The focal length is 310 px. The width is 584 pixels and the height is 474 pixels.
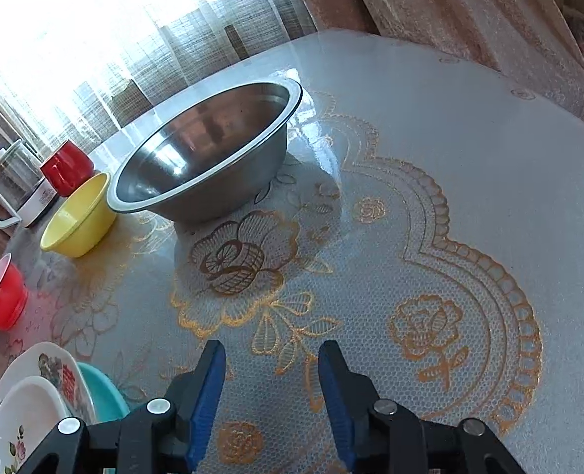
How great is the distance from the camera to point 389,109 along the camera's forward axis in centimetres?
24.9

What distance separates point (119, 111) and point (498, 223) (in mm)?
1063

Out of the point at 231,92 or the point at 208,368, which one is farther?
the point at 231,92

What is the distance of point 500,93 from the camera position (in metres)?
0.220

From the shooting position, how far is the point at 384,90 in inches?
10.92

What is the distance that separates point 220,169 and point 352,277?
0.089m

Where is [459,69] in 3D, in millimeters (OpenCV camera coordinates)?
(191, -193, 272)

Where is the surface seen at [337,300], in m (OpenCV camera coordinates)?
(0.022, 0.030, 0.144)

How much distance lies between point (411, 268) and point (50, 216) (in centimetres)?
60.6

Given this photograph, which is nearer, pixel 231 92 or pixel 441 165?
pixel 441 165

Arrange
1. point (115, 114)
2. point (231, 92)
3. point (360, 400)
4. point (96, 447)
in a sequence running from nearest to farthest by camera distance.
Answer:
point (96, 447) → point (360, 400) → point (231, 92) → point (115, 114)

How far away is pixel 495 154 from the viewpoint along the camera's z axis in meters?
0.172

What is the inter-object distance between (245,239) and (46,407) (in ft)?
0.573

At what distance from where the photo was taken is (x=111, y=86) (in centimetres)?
78.9

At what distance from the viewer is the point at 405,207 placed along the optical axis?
16.8cm

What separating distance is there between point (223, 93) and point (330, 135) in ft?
0.350

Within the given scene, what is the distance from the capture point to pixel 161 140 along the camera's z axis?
0.265 meters

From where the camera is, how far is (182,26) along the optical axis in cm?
70.8

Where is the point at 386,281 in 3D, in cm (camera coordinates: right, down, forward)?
(4.5, 2.1, 14.1)

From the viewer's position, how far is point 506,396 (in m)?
0.086

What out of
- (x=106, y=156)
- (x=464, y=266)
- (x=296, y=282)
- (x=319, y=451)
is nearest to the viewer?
(x=319, y=451)

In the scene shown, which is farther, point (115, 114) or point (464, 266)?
point (115, 114)

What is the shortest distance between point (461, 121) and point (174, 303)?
0.253 meters
